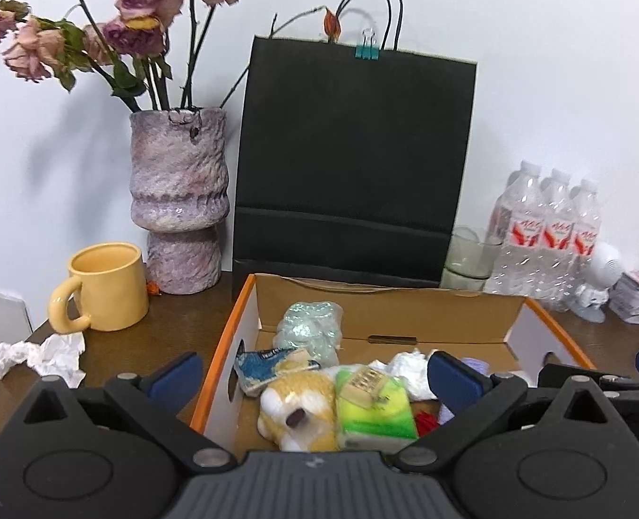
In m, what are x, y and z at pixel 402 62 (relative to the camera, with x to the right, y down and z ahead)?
(0.091, -0.217, 0.337)

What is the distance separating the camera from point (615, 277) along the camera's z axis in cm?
45.3

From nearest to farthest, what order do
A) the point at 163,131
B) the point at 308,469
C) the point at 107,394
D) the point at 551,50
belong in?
the point at 308,469 < the point at 107,394 < the point at 163,131 < the point at 551,50

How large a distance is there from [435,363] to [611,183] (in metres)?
0.609

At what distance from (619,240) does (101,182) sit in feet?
3.145

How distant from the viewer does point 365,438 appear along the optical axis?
19.0 centimetres

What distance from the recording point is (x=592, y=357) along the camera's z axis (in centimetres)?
38.1

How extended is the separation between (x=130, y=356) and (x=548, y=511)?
14.88 inches

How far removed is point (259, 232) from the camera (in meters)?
0.410

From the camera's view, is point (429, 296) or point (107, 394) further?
point (429, 296)

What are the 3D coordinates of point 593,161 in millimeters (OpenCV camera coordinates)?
(468, -170, 452)

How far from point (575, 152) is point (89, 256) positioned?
736 millimetres

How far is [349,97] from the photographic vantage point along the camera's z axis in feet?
1.171

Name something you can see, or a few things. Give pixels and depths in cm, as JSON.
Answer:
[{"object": "desk", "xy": [152, 348], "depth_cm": 34.5}]

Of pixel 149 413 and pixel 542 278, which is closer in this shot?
pixel 149 413

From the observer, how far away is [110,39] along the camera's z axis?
0.794 feet

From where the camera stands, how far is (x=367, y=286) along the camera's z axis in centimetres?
37.4

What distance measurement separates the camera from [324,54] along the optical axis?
1.127 ft
